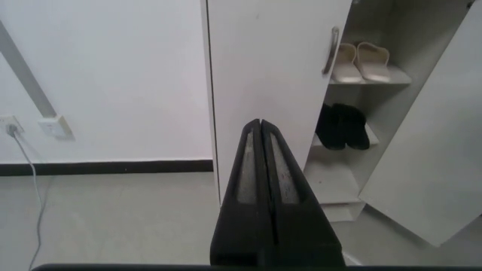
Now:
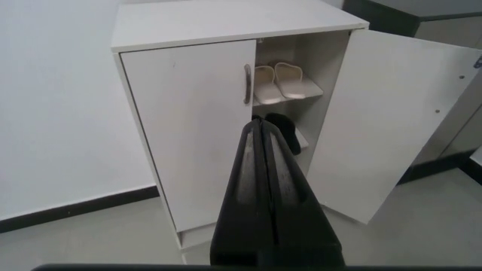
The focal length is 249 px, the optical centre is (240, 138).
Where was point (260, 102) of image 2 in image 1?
[337, 80]
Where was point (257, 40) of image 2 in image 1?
[353, 0]
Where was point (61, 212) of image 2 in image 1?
[118, 168]
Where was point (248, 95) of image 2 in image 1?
[327, 67]
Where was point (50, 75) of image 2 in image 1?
[133, 30]
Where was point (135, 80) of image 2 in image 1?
[218, 26]
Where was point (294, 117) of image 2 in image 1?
[365, 109]
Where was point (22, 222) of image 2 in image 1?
[86, 169]
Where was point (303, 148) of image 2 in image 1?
[372, 145]
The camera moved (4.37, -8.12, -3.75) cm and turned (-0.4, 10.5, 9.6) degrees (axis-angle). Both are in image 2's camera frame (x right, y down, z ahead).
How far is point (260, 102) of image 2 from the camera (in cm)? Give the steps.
In image 1: (337, 80)
Lens distortion: small
Without the rotation = (337, 80) rotated by (0.4, -10.5, -9.6) degrees = (277, 70)
Disparity in y = 70 − 102 = -32 px
Pixels from centre = 70 − 138 = -68 px
Depth = (focal length × move down − pixels from centre × move ahead) / disparity = (249 × (-8.12) − (-68) × (-3.75)) / (-32) = (-2021.88 − 255) / (-32) = -2276.88 / (-32) = 71.2 cm
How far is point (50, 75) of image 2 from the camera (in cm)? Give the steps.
In image 1: (133, 30)
Lens distortion: small
Without the rotation = (133, 30) rotated by (0.4, -10.5, -9.6) degrees = (54, 41)
Disparity in y = 41 − 75 = -34 px
Pixels from centre = 41 − 138 = -97 px
Depth = (focal length × move down − pixels from centre × move ahead) / disparity = (249 × (-8.12) − (-97) × (-3.75)) / (-34) = (-2021.88 − 363.75) / (-34) = -2385.63 / (-34) = 70.2 cm
